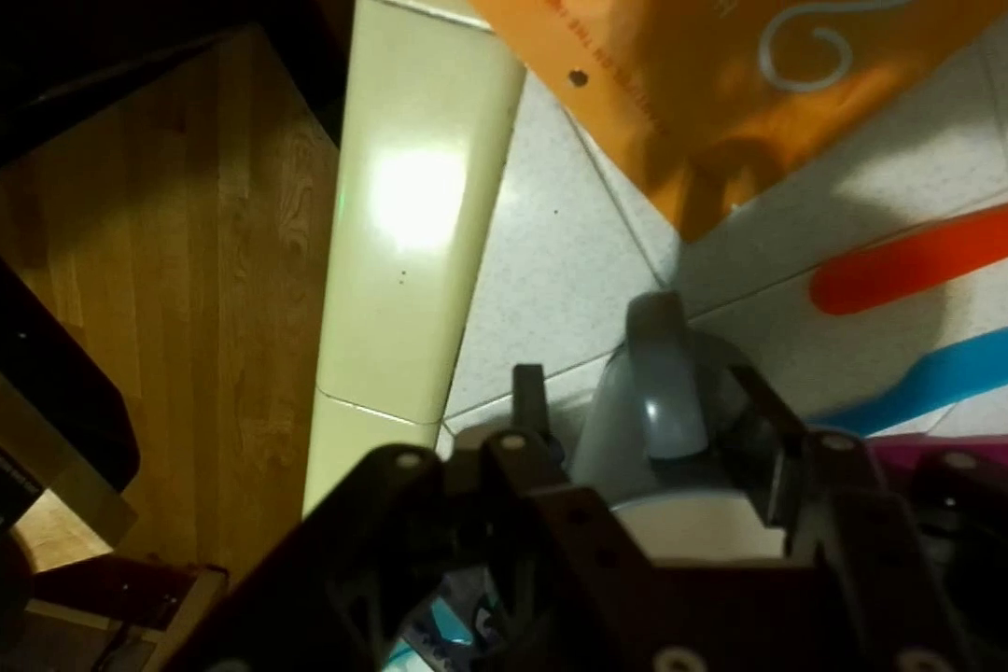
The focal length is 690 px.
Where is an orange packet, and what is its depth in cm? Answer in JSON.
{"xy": [743, 104], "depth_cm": 20.0}
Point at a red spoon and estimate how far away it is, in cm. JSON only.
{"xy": [949, 252], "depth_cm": 22.1}
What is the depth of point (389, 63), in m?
0.21
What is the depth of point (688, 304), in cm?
24.7
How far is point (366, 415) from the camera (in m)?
0.29
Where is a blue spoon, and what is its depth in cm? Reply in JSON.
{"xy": [987, 369], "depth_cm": 24.2}
